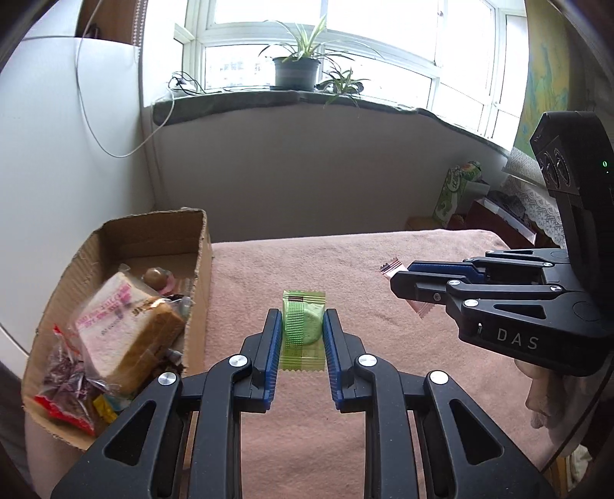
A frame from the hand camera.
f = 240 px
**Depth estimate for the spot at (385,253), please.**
Approximately 32.4 centimeters.

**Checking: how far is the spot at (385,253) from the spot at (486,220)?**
I'd say 69.4 centimeters.

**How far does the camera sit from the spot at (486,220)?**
Around 68.7 centimeters.

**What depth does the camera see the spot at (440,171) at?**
81.4 centimeters, roughly.

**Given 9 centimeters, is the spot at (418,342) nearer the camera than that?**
no

